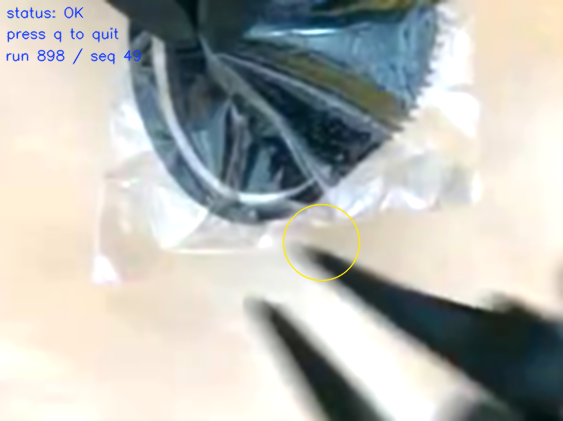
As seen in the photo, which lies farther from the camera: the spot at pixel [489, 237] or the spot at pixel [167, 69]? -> the spot at pixel [489, 237]
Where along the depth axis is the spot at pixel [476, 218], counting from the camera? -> 304mm
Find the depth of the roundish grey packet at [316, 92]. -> 131mm
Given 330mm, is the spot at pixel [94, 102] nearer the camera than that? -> yep
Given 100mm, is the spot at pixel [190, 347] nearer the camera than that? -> nope
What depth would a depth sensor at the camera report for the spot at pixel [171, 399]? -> 266mm
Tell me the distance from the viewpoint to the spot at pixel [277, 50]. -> 125mm
